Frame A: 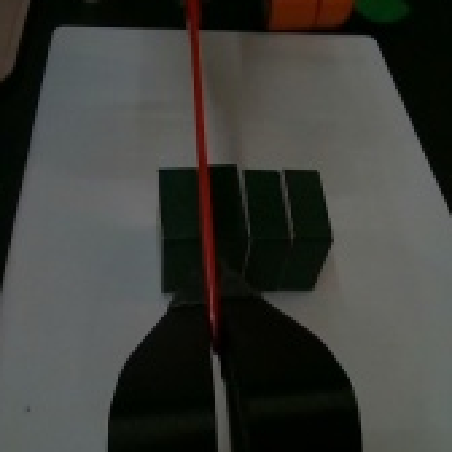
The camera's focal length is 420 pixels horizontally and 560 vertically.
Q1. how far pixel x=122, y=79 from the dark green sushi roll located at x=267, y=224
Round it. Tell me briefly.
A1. Somewhere around 18 cm.

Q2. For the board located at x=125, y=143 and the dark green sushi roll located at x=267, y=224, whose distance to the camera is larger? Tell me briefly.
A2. Probably the board.

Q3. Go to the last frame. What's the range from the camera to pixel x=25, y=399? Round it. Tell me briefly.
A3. Maybe 20 cm.

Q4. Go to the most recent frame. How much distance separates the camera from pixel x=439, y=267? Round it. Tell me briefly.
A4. It's 27 cm away.

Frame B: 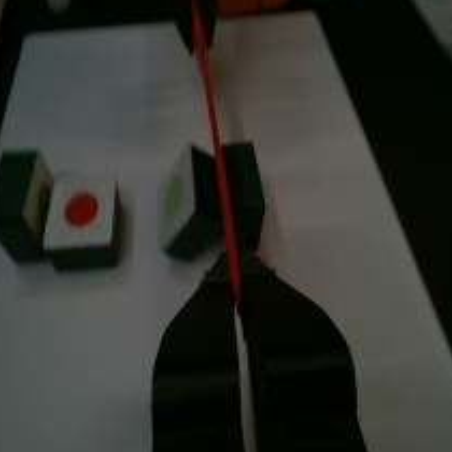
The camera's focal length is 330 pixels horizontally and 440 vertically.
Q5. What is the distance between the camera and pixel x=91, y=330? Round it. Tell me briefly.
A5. It's about 19 cm away.

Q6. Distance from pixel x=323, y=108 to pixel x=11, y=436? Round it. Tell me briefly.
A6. Straight line: 28 cm.

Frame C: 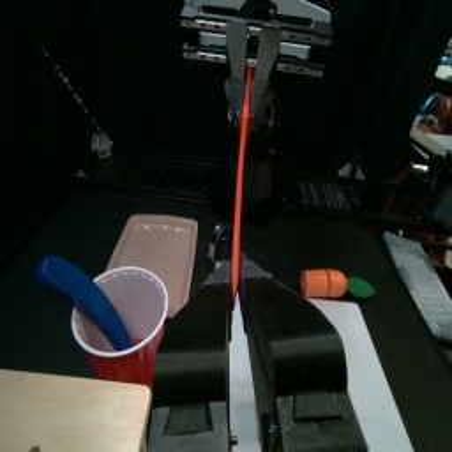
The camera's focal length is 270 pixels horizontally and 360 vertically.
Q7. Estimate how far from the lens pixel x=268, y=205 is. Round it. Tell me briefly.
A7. Around 70 cm.

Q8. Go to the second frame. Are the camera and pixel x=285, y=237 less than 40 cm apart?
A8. yes

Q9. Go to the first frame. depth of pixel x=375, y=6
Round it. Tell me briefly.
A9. Estimated at 44 cm.

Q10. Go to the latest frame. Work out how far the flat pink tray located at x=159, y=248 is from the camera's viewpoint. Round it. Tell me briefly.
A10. Looks like 57 cm.

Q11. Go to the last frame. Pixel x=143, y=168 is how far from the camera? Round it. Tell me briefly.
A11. It's 86 cm away.

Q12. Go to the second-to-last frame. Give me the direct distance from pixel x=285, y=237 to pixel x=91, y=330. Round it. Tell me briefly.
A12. Straight line: 13 cm.

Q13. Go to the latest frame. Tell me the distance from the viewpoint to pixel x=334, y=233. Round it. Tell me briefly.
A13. It's 68 cm away.

